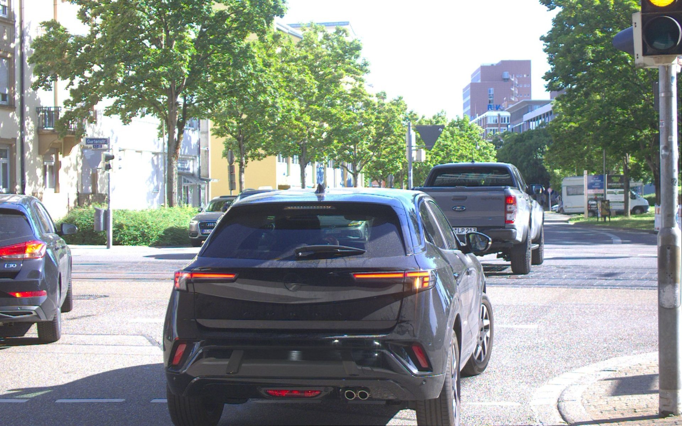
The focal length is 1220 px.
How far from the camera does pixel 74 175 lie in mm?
52638

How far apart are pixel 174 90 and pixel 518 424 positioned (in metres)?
41.5

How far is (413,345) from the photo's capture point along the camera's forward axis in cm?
676

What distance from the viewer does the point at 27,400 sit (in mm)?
9030

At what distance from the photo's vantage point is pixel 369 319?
22.0ft

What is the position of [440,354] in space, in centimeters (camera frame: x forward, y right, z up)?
(676, 56, -81)

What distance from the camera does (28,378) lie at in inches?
394

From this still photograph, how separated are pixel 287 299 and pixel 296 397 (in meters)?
0.54

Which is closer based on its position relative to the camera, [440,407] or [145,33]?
[440,407]

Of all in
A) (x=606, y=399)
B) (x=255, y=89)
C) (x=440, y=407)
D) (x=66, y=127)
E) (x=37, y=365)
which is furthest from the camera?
(x=66, y=127)

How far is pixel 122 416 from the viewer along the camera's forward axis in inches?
331

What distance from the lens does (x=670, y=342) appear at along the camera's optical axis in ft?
38.9

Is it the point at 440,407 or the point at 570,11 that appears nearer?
the point at 440,407

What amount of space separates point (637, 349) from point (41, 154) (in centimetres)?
4112

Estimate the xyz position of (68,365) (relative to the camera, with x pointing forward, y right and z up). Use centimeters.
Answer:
(1084, -241, -139)

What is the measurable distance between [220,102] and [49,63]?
6.99 meters

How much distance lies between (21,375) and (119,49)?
3386 centimetres

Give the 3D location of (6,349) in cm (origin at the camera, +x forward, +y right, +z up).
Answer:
(1169, -319, -135)

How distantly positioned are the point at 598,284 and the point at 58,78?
30.3 m

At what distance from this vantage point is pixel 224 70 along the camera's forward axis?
4683cm

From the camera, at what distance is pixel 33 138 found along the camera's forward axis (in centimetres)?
4917

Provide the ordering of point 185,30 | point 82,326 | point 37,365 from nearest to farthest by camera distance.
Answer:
point 37,365 → point 82,326 → point 185,30

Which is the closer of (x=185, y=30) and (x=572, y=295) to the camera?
(x=572, y=295)
